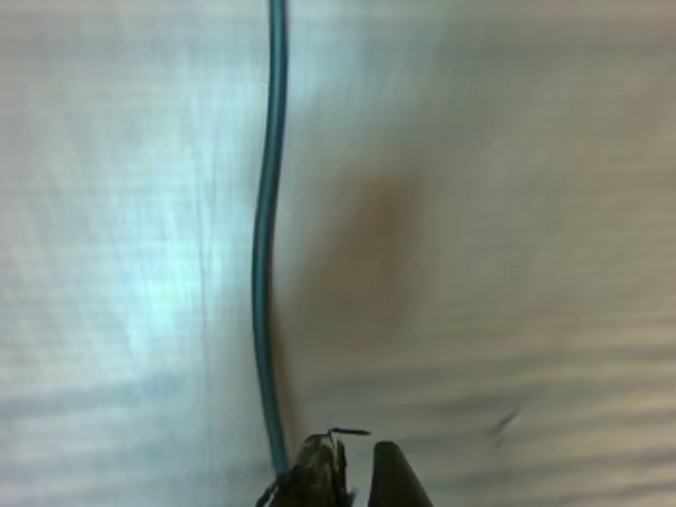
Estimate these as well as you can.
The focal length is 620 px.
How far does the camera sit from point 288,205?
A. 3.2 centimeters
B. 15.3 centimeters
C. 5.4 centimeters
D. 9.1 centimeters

B

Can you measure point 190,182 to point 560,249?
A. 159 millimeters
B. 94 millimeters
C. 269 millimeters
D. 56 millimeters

B

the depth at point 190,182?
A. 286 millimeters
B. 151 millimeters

B

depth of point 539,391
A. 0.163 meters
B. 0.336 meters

A

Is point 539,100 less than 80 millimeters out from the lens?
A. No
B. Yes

A

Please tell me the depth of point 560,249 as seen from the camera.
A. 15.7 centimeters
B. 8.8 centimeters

A

